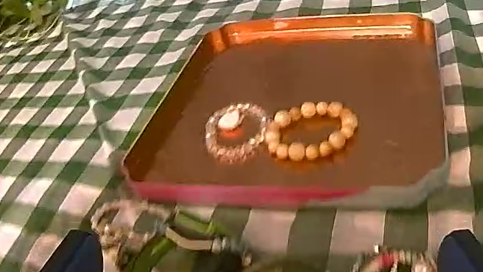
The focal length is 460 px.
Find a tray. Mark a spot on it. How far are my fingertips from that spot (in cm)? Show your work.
Where the fingertips would meet: at (274, 234), depth ≈ 12.9 cm
Tray: at (377, 63), depth ≈ 43.2 cm
Ahead = object depth - fingertip depth = 43.2 - 12.9 = 30.3 cm
Right of the fingertips ≈ 10.2 cm
Down from the fingertips ≈ -7.9 cm
Distance = √(ahead² + right² + down²) = √(30.3² + 10.2² + (-7.9)²) = 32.9 cm
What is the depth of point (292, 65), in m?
0.460
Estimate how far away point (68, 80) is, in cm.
54.7
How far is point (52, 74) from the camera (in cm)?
57.6
